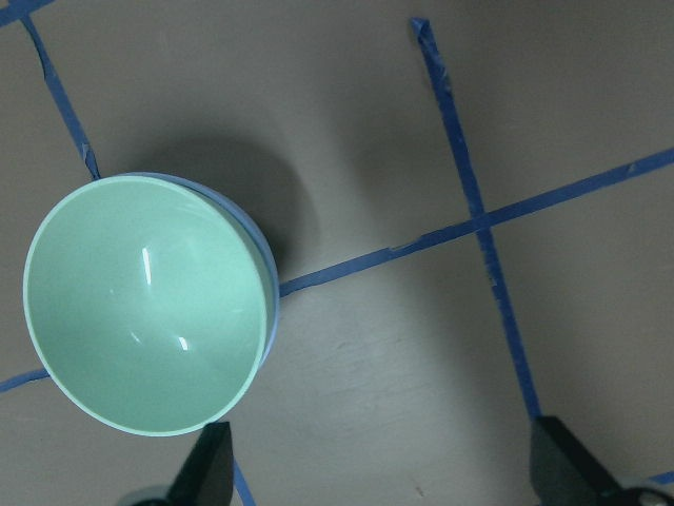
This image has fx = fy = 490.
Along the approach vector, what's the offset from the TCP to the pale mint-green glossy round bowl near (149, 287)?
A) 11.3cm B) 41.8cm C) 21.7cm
C) 21.7cm
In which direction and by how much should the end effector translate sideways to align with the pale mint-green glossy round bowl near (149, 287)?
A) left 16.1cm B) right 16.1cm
A) left 16.1cm
